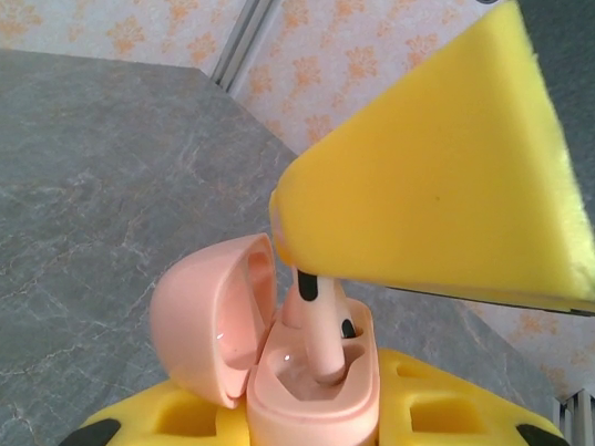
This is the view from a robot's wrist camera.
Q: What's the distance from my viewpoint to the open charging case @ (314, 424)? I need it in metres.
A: About 0.058 m.
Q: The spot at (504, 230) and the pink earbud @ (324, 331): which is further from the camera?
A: The pink earbud @ (324, 331).
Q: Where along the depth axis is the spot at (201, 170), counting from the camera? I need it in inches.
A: About 19.6 in.
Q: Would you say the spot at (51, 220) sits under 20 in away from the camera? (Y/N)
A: Y.
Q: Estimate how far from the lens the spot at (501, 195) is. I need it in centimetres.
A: About 4.8 cm.
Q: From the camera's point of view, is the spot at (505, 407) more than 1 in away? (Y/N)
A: Y.
